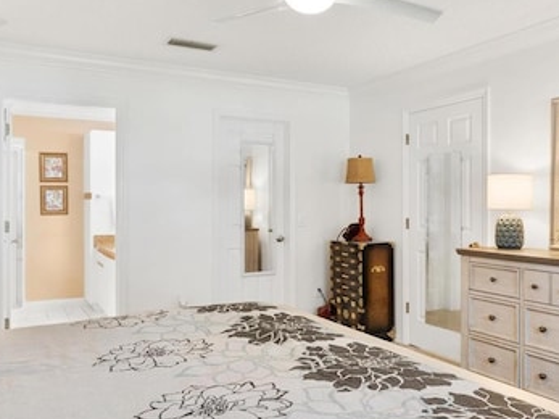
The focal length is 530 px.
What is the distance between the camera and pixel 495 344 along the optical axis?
10.9ft

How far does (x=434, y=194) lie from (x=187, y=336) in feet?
9.93

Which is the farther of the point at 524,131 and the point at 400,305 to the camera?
the point at 400,305

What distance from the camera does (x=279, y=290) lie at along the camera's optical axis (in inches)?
207

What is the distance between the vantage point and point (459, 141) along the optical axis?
14.0 ft

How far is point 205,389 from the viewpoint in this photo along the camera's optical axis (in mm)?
1527

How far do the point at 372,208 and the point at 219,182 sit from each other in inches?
60.6

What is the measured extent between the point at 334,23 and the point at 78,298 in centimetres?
491

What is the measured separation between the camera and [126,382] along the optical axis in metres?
1.60

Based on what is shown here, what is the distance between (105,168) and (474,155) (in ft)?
14.0

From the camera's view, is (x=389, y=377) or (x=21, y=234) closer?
(x=389, y=377)

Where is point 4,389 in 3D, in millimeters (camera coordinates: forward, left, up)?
(1545, 785, -515)

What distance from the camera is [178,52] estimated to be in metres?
4.29

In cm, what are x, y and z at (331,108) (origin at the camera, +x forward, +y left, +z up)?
(550, -54, 103)

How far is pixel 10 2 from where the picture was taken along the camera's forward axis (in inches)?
128

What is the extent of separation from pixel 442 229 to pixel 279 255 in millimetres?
1618

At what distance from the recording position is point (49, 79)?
4.29m

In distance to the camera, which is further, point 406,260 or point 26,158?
point 26,158

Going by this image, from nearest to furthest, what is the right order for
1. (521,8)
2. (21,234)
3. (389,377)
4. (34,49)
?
(389,377) < (521,8) < (34,49) < (21,234)

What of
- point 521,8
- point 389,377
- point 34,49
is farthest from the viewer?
point 34,49

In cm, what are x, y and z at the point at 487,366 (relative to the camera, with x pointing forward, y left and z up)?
(340, -135, -102)

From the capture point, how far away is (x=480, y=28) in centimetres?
362

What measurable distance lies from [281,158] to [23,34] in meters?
2.44
